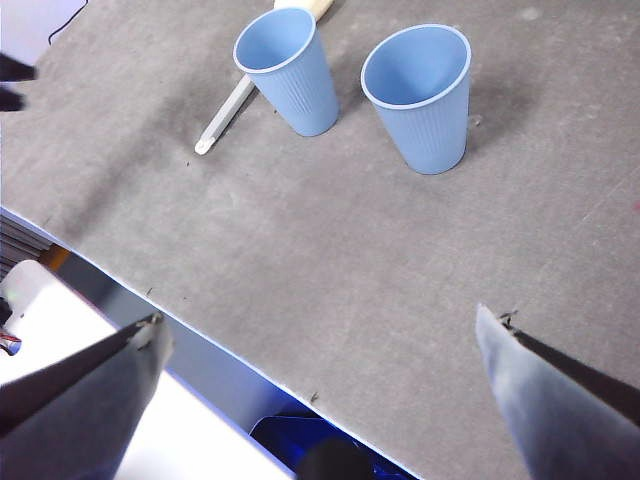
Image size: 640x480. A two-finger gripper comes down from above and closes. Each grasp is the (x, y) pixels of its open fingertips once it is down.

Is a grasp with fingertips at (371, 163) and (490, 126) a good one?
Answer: No

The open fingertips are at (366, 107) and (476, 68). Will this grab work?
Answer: Yes

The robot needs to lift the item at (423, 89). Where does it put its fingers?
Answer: [[366, 109], [478, 73]]

